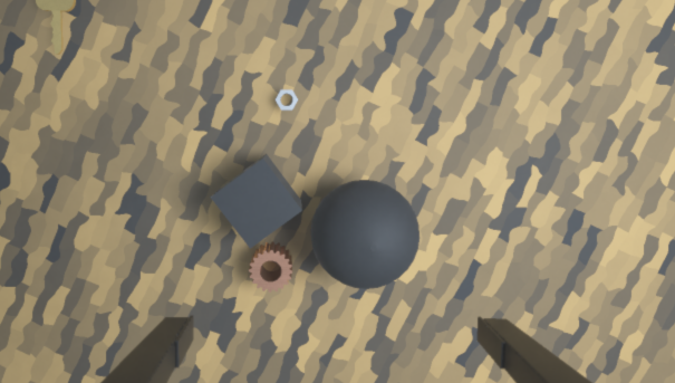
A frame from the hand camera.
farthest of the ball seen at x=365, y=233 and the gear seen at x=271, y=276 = The gear.
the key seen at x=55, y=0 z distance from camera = 28.7 centimeters.
